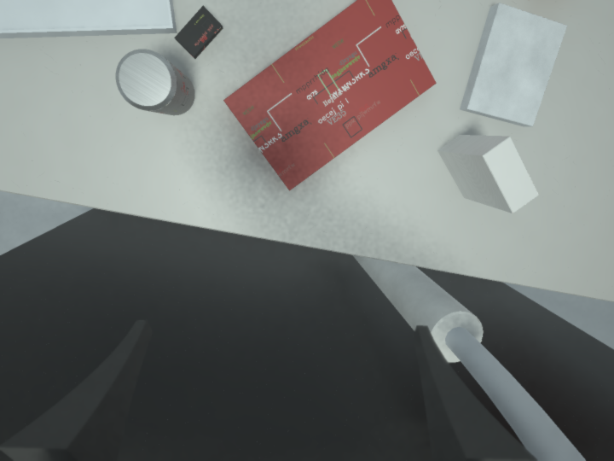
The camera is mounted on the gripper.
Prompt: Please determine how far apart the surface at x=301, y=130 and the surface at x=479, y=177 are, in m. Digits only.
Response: 0.23

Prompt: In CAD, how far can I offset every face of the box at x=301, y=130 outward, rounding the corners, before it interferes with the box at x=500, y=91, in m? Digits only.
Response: 0.05

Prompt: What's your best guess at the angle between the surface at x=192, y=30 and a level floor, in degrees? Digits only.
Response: 0

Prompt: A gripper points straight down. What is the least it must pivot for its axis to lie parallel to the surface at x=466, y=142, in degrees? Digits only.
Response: 0

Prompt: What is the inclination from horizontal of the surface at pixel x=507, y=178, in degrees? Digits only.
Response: 0

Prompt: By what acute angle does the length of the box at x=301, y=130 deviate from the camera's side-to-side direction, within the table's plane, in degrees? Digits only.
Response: 35

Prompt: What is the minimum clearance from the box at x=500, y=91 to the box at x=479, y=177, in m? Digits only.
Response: 0.03

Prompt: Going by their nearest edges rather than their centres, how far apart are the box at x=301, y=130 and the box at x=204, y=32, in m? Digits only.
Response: 0.06

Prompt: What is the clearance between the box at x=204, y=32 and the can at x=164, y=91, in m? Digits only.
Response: 0.02

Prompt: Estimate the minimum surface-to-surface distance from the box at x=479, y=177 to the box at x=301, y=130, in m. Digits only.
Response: 0.08

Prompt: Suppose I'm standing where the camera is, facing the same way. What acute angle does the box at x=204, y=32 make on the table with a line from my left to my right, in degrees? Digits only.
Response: 45

